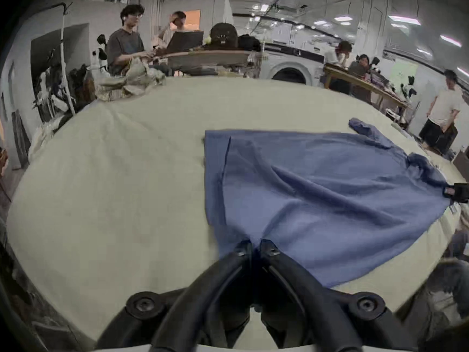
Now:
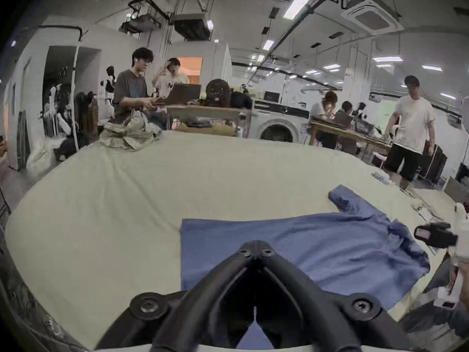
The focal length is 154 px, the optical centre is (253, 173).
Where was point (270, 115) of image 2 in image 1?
[282, 57]
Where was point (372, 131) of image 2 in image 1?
[387, 86]
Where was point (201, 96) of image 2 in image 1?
[205, 41]
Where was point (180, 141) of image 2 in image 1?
[187, 83]
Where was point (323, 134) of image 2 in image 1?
[336, 83]
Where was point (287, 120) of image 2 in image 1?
[301, 63]
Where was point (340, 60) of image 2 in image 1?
[352, 13]
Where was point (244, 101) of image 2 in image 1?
[254, 43]
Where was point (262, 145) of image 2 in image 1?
[276, 85]
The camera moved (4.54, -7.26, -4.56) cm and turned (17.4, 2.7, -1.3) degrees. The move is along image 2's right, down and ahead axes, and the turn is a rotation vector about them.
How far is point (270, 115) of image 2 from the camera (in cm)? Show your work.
Same point in image 1: (282, 57)
Lens distortion: too large to triangulate
Estimated depth ≈ 137.6 cm
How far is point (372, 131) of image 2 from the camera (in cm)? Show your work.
Same point in image 1: (387, 86)
Lens distortion: too large to triangulate
Estimated depth ≈ 186.0 cm
